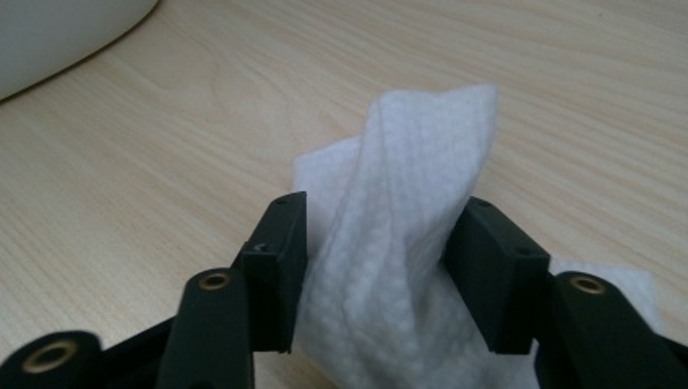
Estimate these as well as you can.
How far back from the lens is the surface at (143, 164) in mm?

128

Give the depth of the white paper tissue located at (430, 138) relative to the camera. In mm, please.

89

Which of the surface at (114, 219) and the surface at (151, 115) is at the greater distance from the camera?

surface at (151, 115)

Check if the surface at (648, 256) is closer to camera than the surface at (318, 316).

No

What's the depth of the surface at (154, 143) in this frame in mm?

133

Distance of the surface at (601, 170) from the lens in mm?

128

